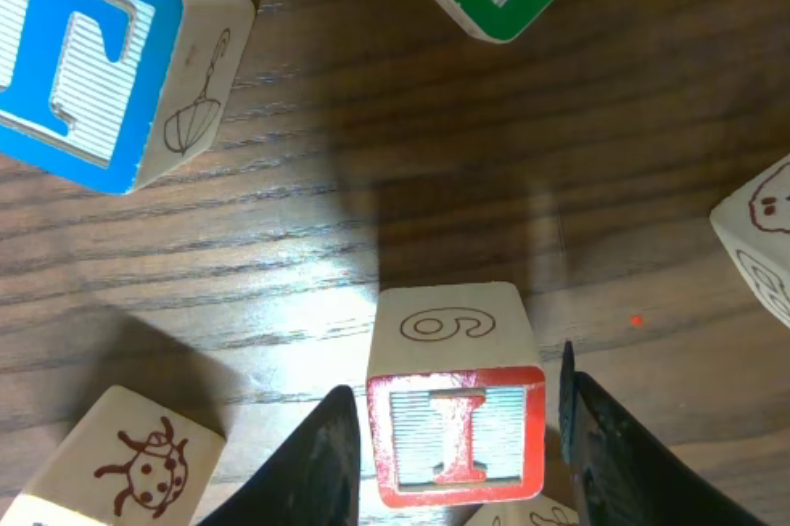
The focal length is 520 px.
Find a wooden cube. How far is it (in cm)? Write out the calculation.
Position in the image: (456, 373)
Opposite edges: (369, 399), (544, 389)
Apparent span = sqrt((544 - 369)**2 + (399 - 389)**2) = 175 px
Real span ~ 3.0 cm
Distance = focal length * real span / apparent span = 520 * 3.0 / 175 = 8.9 cm
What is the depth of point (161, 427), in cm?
11.6
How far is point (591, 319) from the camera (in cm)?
11.9
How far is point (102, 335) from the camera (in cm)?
11.4
